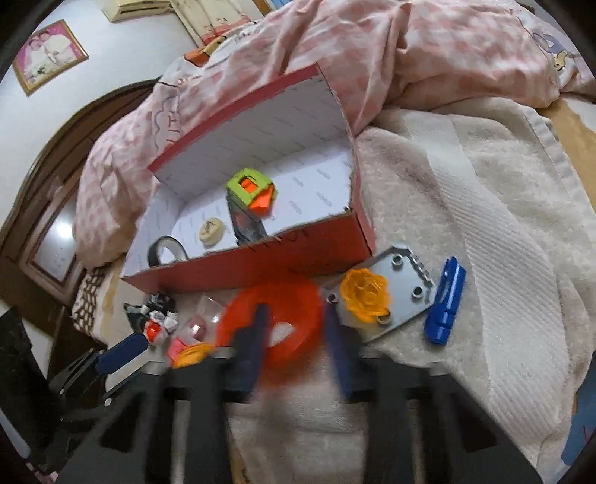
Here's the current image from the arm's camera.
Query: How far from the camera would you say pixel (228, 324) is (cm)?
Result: 14.0 cm
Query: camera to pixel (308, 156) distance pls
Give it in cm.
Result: 23.5 cm
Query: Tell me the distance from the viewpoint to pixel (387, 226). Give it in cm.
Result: 15.2 cm
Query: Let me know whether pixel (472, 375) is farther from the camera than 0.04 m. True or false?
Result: true
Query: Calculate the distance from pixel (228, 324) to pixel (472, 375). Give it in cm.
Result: 14.4 cm
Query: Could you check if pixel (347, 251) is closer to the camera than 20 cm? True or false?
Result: true
